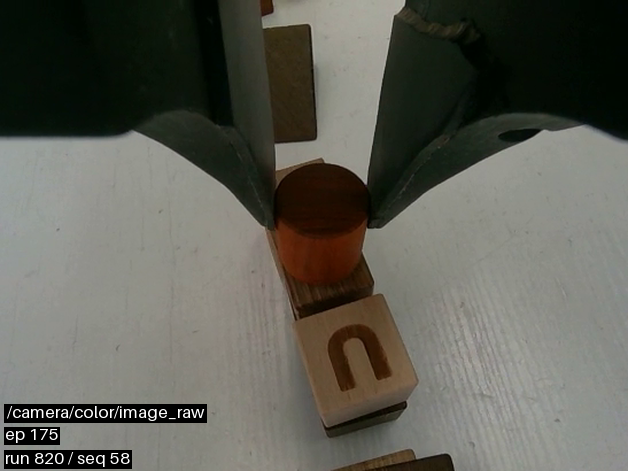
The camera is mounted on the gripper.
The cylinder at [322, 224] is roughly 1.1in across.
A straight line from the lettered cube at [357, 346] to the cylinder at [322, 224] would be 1.5in long.
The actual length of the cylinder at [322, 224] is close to 1.6in.
